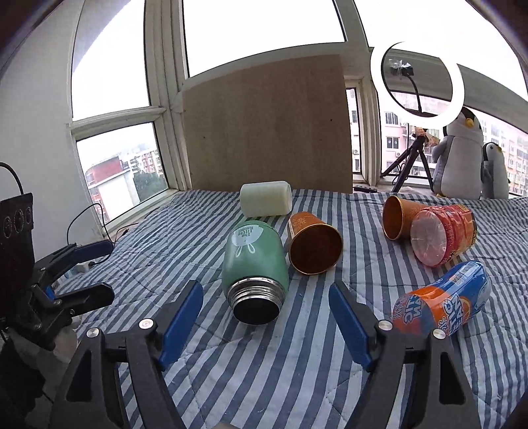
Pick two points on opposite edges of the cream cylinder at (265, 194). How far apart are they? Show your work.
Actual size ≈ 7.1 cm
Edge pixels: (264, 182), (267, 216)
Apparent size = √((267 − 264)² + (216 − 182)²) = 34 px
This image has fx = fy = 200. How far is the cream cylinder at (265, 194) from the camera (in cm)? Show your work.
Depth = focal length × actual size ÷ apparent size = 200 × 7.1 ÷ 34 = 41.8 cm
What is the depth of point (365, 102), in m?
0.455
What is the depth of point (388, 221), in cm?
31.9
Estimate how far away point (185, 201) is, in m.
0.630
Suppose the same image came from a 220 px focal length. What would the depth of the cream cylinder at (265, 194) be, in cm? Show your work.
Depth = focal length × actual size ÷ apparent size = 220 × 7.1 ÷ 34 = 45.9 cm
